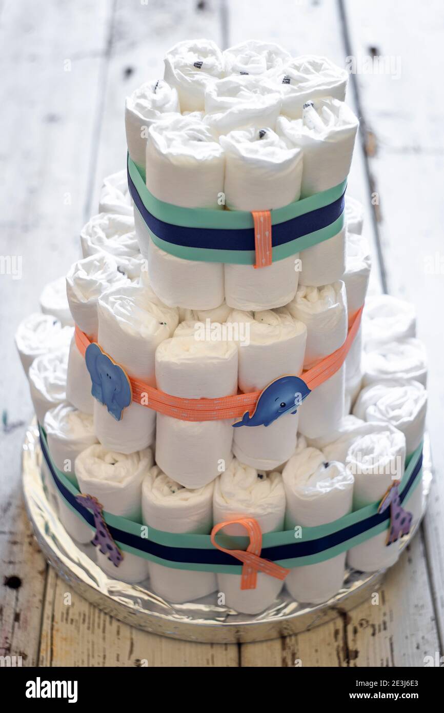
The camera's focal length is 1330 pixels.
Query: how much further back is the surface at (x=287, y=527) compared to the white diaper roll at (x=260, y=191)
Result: approximately 14.2 cm
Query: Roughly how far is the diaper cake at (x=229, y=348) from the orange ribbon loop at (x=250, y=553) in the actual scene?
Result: approximately 17.4 cm
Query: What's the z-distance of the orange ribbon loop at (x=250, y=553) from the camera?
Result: approximately 99.6 cm
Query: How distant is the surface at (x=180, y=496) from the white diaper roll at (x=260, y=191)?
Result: approximately 25.0 cm
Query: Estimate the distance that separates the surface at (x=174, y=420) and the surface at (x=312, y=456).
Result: approximately 12.5 cm
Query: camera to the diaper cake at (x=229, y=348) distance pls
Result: approximately 91.6 cm
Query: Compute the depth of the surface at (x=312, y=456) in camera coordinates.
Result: approximately 101.0 cm
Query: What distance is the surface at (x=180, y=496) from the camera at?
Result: approximately 98.8 cm
